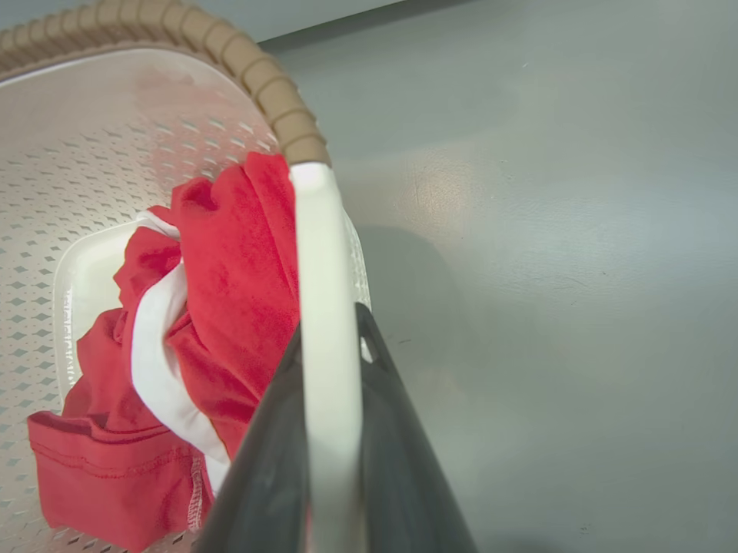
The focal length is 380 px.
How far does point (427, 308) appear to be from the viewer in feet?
0.690

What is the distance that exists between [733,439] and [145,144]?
304mm

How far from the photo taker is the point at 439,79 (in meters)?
0.212

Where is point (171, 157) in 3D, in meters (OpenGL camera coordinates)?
(-0.095, 0.057, -0.176)

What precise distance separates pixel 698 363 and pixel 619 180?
0.095 meters

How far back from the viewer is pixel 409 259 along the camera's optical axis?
213 mm

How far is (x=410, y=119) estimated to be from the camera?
21.5cm

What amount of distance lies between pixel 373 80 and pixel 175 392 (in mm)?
196

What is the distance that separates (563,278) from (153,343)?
0.198m

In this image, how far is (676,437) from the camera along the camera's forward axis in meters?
0.182

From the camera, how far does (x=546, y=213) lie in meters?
0.198

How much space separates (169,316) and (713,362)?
9.91 inches

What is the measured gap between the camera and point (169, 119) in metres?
0.147

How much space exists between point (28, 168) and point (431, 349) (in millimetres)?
227

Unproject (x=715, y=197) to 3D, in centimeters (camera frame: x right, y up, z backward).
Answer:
(16.3, 3.7, -18.0)

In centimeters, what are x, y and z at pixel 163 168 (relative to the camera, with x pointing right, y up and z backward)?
(-10.5, 5.5, -18.6)

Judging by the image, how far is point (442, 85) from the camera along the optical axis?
21.1 cm

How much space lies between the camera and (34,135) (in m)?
0.152
